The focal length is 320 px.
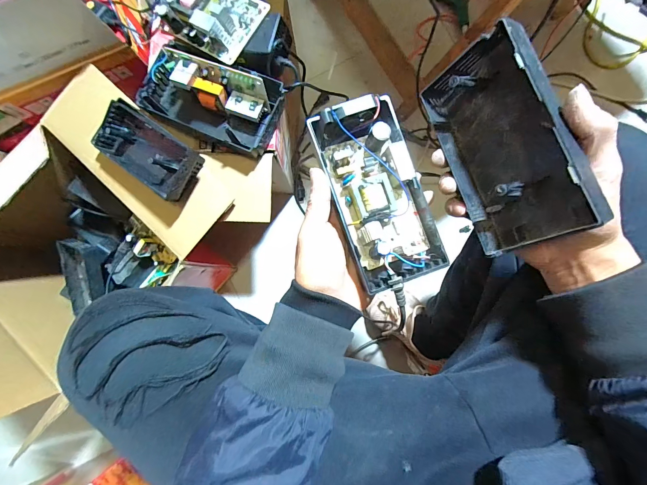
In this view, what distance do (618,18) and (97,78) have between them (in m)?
1.19

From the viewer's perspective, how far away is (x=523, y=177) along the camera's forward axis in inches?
10.09

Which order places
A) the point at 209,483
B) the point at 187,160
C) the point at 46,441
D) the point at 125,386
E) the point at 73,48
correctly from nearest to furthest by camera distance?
the point at 209,483
the point at 125,386
the point at 187,160
the point at 73,48
the point at 46,441

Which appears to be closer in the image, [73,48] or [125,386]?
[125,386]

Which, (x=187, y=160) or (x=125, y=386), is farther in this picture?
(x=187, y=160)

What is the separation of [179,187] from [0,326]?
1.298 feet

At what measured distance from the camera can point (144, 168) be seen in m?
0.51

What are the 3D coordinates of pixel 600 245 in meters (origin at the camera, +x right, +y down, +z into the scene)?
(0.216, 0.002, 0.246)

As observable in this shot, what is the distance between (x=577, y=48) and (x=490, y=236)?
0.85 m

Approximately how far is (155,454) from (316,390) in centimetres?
14.7

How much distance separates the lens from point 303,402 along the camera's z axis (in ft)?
0.85

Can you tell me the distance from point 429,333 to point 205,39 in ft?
2.03

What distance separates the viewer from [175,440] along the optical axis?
0.27 metres

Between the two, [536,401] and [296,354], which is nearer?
[296,354]

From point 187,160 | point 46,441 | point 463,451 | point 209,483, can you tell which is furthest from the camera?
point 46,441

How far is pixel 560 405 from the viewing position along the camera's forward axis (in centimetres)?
29.5

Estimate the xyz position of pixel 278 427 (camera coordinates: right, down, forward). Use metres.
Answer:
(-0.034, 0.140, 0.238)

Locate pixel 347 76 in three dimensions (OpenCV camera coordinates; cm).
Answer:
(6.4, -44.8, 85.2)

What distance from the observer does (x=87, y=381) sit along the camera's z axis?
256 mm

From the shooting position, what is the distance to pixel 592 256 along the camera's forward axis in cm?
25.1

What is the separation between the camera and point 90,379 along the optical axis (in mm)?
256

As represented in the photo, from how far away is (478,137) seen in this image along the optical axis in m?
0.29

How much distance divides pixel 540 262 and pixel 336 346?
19.6cm
